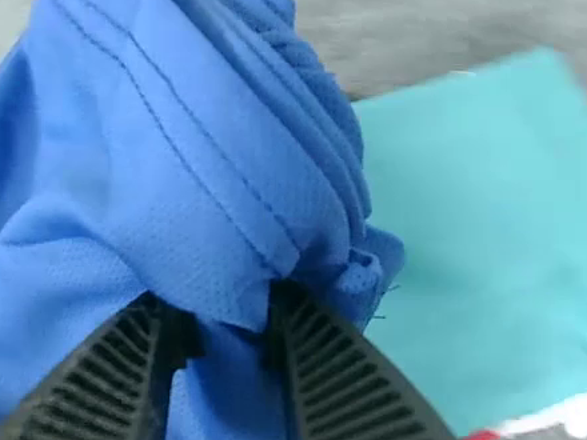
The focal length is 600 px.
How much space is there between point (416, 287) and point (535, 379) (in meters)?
0.063

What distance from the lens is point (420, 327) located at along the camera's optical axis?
275 mm

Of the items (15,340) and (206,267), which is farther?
(15,340)

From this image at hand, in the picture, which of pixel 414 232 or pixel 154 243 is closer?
pixel 154 243

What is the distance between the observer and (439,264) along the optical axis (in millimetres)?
280

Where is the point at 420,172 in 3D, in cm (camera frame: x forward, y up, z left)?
(28.9, 2.2, -6.0)

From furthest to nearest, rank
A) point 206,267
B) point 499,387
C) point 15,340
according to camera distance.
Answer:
point 499,387 → point 15,340 → point 206,267

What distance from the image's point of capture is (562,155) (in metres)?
0.282

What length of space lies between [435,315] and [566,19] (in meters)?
0.153

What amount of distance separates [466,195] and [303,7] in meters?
0.130

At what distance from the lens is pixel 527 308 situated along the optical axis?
273 mm

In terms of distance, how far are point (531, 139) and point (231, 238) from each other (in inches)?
8.36

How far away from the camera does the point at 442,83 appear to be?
0.968 ft

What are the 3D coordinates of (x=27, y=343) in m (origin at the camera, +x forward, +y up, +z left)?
(0.151, -0.031, 0.067)

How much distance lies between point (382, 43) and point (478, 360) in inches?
6.28

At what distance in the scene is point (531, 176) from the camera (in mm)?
282

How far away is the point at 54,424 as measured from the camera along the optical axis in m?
0.088

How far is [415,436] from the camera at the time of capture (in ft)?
0.293

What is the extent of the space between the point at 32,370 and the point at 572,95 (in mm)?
254

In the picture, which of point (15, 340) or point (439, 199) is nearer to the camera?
point (15, 340)

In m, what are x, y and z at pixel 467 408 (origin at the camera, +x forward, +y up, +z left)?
(0.268, -0.082, -0.075)

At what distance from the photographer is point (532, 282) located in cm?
27.5

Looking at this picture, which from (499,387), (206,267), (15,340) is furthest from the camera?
(499,387)
